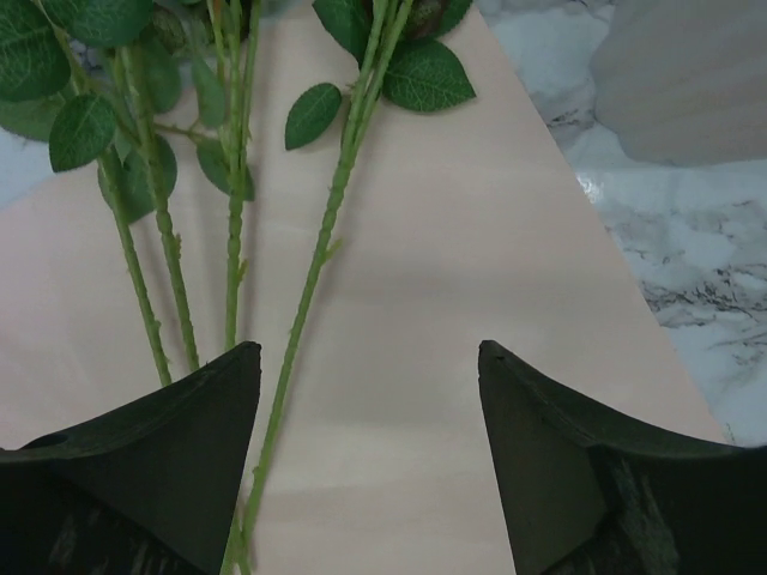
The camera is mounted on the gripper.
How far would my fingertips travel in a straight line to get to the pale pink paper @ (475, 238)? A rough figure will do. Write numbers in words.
Four inches

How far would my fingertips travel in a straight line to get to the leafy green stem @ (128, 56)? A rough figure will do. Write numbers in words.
Five inches

